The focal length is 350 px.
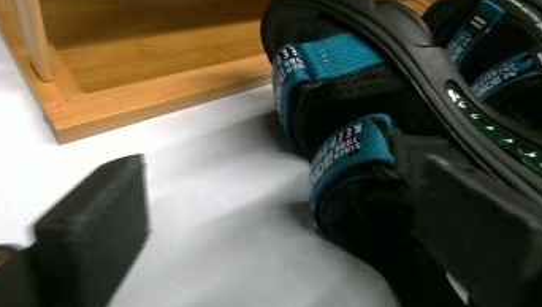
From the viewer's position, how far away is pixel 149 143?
0.172 meters

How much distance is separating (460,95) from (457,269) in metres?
0.087

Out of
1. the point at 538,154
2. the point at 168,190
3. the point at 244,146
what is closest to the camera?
the point at 538,154

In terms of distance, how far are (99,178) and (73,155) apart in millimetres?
91

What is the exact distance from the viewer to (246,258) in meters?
0.145

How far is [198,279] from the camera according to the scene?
0.438 feet

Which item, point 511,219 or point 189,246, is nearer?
point 511,219

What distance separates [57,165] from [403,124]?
15.3 cm

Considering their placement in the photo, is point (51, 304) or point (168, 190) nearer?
point (51, 304)

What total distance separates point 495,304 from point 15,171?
0.171 m

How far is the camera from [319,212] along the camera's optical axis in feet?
0.461

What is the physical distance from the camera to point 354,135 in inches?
4.68

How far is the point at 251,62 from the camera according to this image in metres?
0.232

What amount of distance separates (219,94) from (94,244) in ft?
0.501

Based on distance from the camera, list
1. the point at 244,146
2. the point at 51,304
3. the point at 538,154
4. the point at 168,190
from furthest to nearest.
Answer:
1. the point at 244,146
2. the point at 168,190
3. the point at 538,154
4. the point at 51,304

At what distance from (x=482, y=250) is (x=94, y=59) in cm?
20.5

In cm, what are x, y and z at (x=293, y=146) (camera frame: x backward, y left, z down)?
(-18.8, -1.2, -0.4)

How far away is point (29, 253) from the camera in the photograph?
0.061m

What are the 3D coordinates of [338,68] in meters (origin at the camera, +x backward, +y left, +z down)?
(-0.145, -0.028, -0.035)

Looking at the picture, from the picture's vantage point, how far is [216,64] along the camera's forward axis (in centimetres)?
22.6

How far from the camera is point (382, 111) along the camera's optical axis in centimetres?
15.1

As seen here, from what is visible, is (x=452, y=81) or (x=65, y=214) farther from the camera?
(x=452, y=81)

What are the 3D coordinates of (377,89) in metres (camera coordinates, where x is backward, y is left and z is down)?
(-0.145, -0.044, -0.027)
